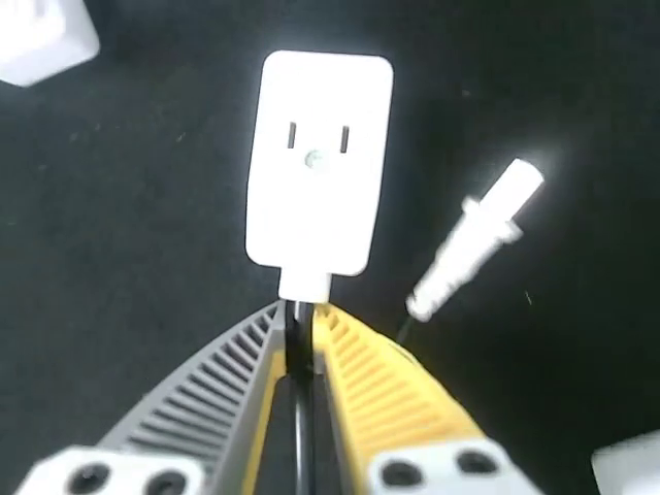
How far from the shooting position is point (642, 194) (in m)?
0.142

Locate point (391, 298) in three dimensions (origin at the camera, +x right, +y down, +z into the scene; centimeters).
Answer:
(2.3, 1.8, 14.9)

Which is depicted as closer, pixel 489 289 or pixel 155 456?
pixel 155 456

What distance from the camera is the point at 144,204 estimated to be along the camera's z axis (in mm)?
147

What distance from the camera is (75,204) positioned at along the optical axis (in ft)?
0.485

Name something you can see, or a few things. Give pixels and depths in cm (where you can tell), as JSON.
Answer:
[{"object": "white outlet socket", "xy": [318, 166], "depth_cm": 10.9}, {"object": "black cord", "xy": [300, 356]}, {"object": "loose two-prong plug", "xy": [474, 242], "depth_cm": 13.1}]

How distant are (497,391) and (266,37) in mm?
132

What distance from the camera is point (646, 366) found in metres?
0.150

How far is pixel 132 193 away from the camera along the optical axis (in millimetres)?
147

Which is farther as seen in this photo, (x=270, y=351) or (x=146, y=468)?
(x=270, y=351)

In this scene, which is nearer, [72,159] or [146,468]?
[146,468]

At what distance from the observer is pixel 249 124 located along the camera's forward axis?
0.467 feet

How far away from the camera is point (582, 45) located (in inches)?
5.36

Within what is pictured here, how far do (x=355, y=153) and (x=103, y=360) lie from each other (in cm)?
11.0

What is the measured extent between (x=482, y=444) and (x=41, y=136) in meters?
0.146

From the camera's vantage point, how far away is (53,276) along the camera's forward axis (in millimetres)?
152

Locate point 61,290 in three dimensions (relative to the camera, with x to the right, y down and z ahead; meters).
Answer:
(-0.083, 0.016, 0.152)

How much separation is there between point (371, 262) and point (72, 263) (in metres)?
0.095
